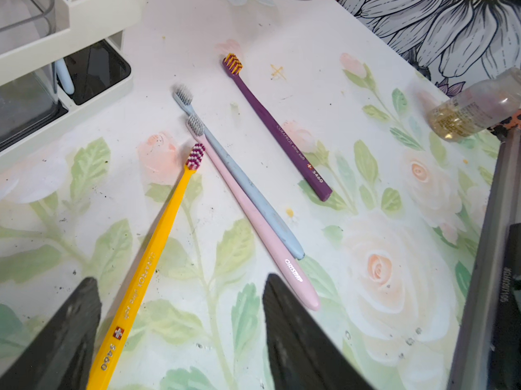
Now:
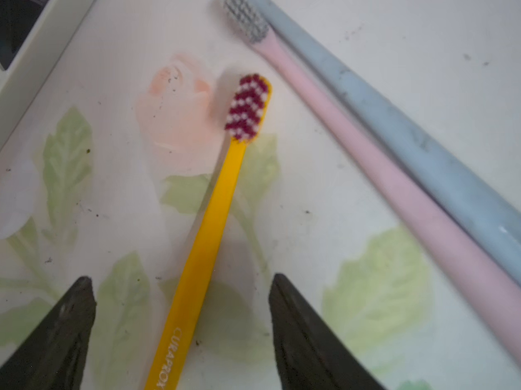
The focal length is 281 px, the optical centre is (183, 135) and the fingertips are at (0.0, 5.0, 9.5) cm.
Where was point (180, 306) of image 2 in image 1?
[153, 248]
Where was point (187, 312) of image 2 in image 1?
[156, 251]
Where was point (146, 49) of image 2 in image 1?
[147, 124]
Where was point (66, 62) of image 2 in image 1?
[100, 116]
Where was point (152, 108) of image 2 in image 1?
[147, 150]
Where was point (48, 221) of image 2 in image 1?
[69, 195]
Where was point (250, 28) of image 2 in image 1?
[196, 130]
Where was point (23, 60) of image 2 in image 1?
[88, 105]
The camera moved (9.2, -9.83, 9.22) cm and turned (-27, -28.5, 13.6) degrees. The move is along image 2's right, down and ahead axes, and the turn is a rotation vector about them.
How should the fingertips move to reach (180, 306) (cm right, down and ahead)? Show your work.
Match in image 1: (153, 248)
Lens distortion: small
Corrected for the turn = (153, 248) rotated by (27, 28.5, -13.6) degrees = (310, 98)
Parallax in y = 98 - 306 = -208 px
Pixels from centre = 98 - 135 = -37 px
Depth = (focal length × move down - pixels from centre × move ahead) / parallax = (281 × (-9.83) - (-37) × 9.22) / (-208) = (-2762.23 - (-341.14)) / (-208) = -2421.09 / (-208) = 11.6 cm
Right of the camera ≈ -0.1 cm
Down from the camera ≈ 6.6 cm
From the fingertips = (right, down, depth) - fingertips = (-0.1, 6.6, 11.6) - (0.0, 5.0, 9.5) = (-0.1, 1.6, 2.1) cm
If I closed now, would that point be between the fingertips? no
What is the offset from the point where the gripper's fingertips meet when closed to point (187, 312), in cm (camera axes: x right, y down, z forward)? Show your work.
Match in image 1: (156, 251)
Lens distortion: small
Corrected for the turn = (156, 251) rotated by (27, 28.5, -13.6) degrees = (314, 101)
Parallax in y = 101 - 312 = -211 px
Pixels from centre = 101 - 135 = -34 px
Depth = (focal length × move down - pixels from centre × move ahead) / parallax = (281 × (-9.83) - (-34) × 9.22) / (-211) = (-2762.23 - (-313.48)) / (-211) = -2448.75 / (-211) = 11.6 cm
Right of the camera ≈ 0.2 cm
Down from the camera ≈ 6.9 cm
From the fingertips = (right, down, depth) - fingertips = (0.2, 6.9, 11.6) - (0.0, 5.0, 9.5) = (0.2, 1.9, 2.1) cm
If I closed now, would that point be between the fingertips? no
